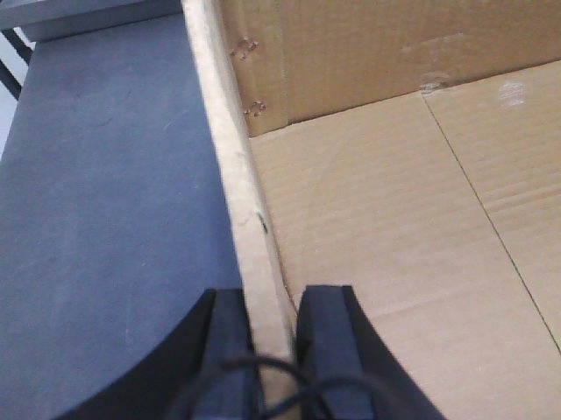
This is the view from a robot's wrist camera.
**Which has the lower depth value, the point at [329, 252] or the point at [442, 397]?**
the point at [442, 397]

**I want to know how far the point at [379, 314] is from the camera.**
27.5 cm

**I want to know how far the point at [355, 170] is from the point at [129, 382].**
26.5 cm

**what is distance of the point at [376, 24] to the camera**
28.4 cm

